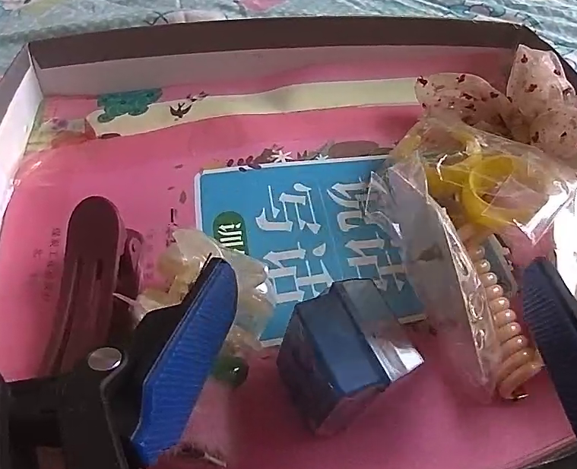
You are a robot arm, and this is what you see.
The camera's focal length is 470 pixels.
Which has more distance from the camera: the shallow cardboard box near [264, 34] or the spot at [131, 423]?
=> The shallow cardboard box near [264, 34].
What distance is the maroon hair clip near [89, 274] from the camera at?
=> Roughly 15.5 cm.
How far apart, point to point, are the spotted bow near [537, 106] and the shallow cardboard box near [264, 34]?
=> Roughly 14.7 cm.
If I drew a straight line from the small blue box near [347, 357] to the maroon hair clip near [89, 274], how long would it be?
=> Roughly 9.5 cm.
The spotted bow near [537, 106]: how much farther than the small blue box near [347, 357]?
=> Roughly 7.3 cm.
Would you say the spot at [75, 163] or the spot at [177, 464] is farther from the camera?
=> The spot at [75, 163].
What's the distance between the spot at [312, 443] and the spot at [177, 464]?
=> Roughly 4.3 cm.
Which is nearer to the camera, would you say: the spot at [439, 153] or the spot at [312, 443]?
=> The spot at [312, 443].
